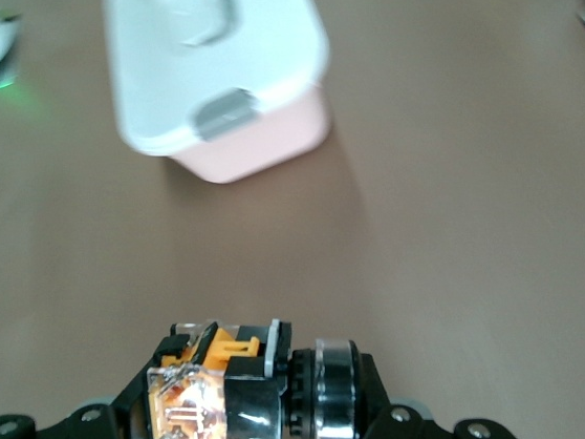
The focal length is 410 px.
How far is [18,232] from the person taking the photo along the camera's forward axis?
2.125ft

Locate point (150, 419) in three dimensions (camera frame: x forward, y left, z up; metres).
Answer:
(0.125, 0.044, -0.063)

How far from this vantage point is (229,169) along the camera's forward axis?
52.0 centimetres

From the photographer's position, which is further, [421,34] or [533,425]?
[421,34]

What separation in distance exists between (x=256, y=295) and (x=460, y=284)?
23.2 centimetres

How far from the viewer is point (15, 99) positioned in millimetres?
775

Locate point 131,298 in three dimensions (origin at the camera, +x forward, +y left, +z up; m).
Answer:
(0.541, 0.216, -0.106)

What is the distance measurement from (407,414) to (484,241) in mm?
372

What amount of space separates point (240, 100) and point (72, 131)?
1.433 ft

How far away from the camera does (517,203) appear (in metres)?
0.44

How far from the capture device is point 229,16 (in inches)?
17.86

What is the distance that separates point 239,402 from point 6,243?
0.69 m

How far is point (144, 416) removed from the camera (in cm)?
12.4

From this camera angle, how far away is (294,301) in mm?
474

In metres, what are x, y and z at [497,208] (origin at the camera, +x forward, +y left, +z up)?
(0.445, -0.225, 0.012)

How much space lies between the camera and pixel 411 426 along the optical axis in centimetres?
10.5

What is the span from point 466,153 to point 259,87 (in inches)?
9.98

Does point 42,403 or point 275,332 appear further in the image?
point 42,403

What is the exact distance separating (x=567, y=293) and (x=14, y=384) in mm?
689

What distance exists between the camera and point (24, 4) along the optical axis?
88.3cm

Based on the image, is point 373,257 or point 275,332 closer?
point 275,332

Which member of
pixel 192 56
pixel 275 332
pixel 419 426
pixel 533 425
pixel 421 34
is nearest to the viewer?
pixel 419 426

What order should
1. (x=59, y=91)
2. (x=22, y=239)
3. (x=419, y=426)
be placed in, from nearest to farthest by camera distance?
(x=419, y=426) → (x=22, y=239) → (x=59, y=91)
